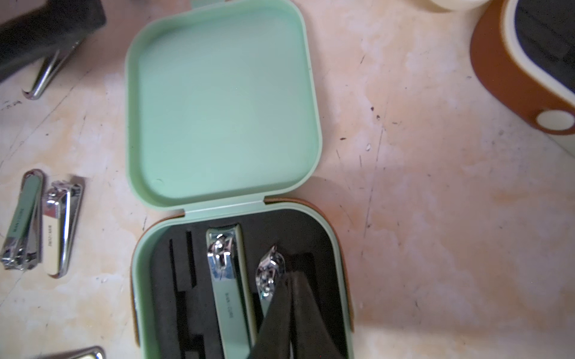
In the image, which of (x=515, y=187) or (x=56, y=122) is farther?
(x=56, y=122)

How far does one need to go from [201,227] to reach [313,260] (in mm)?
65

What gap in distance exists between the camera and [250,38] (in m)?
0.13

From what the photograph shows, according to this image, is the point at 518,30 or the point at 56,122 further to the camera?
the point at 56,122

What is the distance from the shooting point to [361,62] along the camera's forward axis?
0.12 m

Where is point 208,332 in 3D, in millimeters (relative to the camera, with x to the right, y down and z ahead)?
(-44, 80, 111)

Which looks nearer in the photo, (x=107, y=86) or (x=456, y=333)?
(x=456, y=333)

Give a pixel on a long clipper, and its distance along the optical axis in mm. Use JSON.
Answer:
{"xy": [228, 280], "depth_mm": 109}

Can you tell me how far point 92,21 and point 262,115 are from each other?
3.20 inches

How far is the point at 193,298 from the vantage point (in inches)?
4.46

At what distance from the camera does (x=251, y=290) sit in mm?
111

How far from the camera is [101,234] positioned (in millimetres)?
129

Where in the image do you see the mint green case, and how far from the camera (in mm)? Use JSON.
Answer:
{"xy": [224, 102], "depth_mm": 125}

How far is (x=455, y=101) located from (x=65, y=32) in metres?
0.19

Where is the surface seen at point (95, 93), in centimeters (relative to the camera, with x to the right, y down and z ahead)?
(-12.8, -5.2, 13.4)

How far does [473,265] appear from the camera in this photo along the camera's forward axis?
0.365 ft

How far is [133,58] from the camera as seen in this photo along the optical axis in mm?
133

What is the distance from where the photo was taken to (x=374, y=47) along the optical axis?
0.12 meters

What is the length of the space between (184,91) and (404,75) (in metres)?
0.14
